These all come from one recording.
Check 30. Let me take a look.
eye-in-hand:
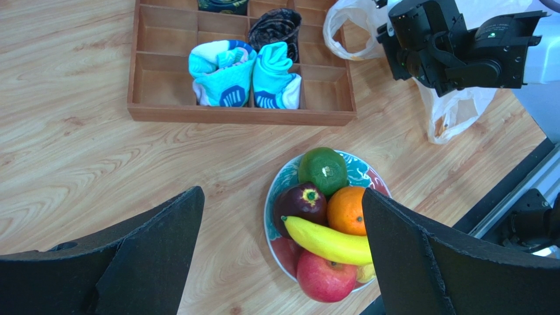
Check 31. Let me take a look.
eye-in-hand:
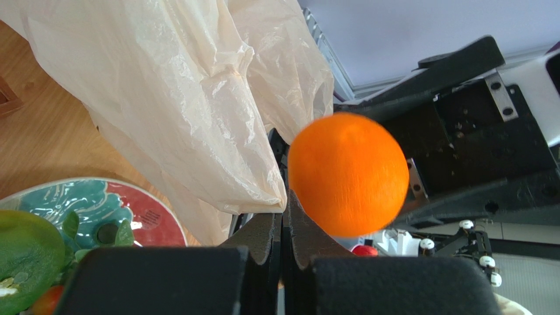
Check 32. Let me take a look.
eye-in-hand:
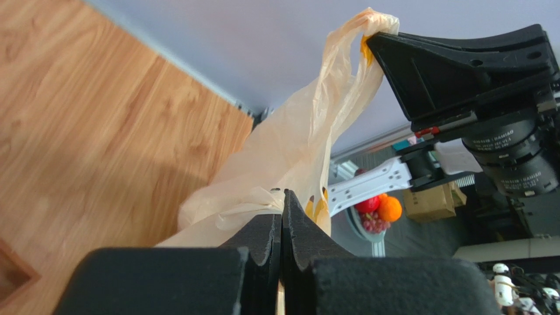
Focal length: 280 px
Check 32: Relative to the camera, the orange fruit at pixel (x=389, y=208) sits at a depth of 85 cm.
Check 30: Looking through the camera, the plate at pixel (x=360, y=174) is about 47 cm away.
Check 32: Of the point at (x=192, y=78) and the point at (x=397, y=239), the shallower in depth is the point at (x=192, y=78).
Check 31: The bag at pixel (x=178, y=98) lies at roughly 10 cm from the camera.
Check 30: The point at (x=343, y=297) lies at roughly 35 cm from the camera.
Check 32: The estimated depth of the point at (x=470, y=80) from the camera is 21 cm.
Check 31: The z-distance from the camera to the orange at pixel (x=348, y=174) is 14 cm.
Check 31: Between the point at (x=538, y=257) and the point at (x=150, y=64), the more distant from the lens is the point at (x=538, y=257).
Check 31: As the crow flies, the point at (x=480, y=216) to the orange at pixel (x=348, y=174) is 11 cm.
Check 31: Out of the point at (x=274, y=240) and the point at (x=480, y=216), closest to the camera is the point at (x=274, y=240).
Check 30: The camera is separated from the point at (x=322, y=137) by 50 cm.
